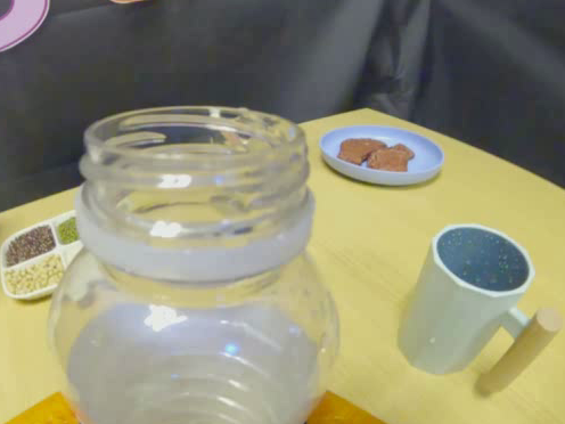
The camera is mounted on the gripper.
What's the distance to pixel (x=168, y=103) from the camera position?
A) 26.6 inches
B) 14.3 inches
A
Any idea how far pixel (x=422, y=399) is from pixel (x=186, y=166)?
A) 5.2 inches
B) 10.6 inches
B
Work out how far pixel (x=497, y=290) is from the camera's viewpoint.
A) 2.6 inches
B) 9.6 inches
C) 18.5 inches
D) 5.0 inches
B
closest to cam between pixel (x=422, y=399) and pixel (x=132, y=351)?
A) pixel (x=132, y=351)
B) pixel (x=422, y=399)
A
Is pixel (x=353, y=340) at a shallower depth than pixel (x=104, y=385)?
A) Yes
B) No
B
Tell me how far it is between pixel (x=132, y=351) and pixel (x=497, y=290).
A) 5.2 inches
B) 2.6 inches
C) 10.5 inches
C
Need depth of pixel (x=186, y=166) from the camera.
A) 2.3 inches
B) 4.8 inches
A
